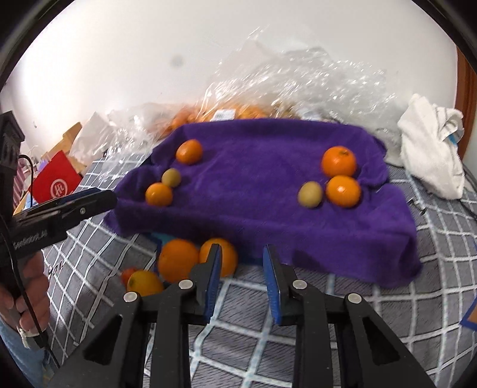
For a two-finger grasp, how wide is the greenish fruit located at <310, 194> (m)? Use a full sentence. Edge to edge, the greenish fruit located at <310, 194> spans 0.025 metres.
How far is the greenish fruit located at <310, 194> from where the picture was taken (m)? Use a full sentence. From the viewpoint of this photo, the greenish fruit located at <310, 194> is 0.168 metres away.
